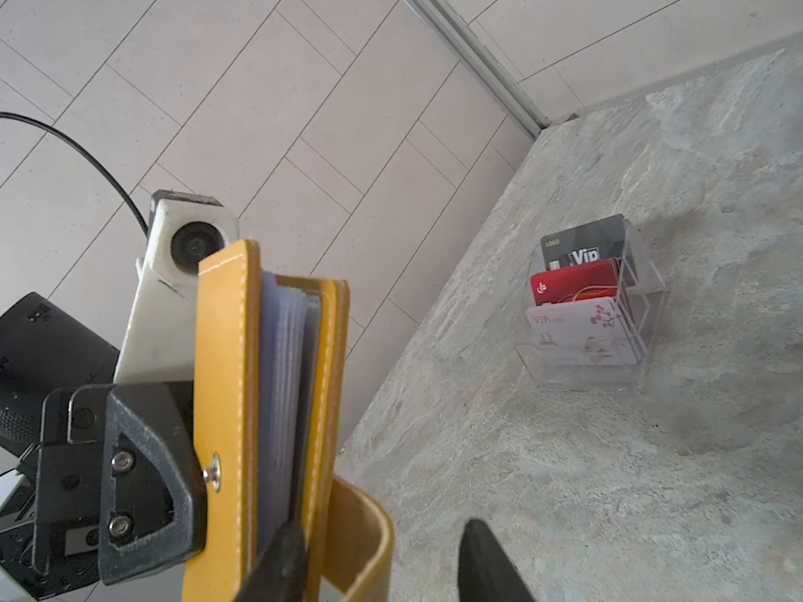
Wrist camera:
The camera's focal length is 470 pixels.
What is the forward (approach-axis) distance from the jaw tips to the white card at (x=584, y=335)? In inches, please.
approximately 10.8 in
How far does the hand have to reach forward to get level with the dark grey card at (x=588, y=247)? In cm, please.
approximately 32.4 cm
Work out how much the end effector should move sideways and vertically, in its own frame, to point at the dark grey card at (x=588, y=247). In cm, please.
right: 19.6 cm, down: 8.0 cm
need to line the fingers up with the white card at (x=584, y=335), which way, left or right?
right
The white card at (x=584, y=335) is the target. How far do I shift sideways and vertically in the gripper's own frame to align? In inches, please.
right: 7.2 in, down: 5.3 in
